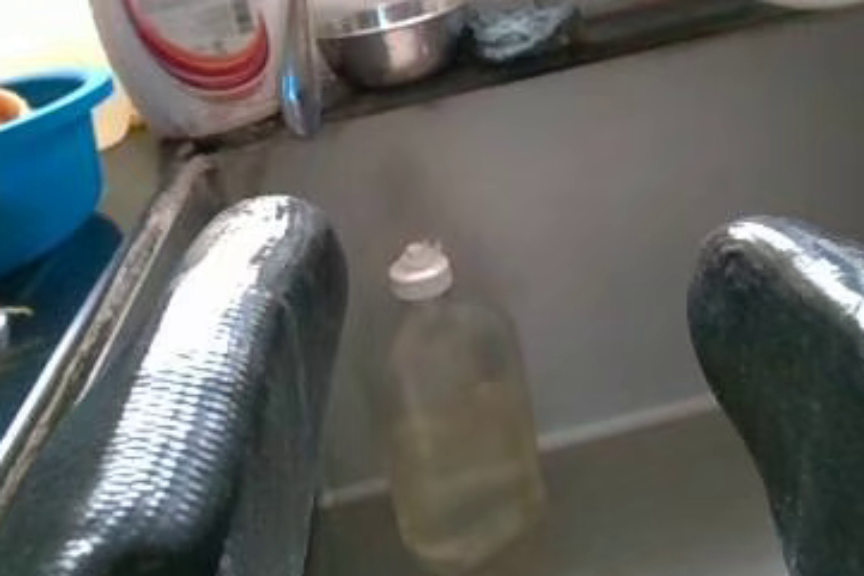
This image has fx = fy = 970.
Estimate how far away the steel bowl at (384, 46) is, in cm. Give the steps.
Physical size ≈ 7.5 cm
Edges: (325, 61), (462, 27)
Size in the image = √((462 − 325)² + (61 − 27)²) = 141 px
Depth = focal length × physical size / size in the image = 970 × 7.5 / 141 = 51.6 cm
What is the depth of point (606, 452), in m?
0.584
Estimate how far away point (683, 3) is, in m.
0.522
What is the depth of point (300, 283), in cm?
8.4
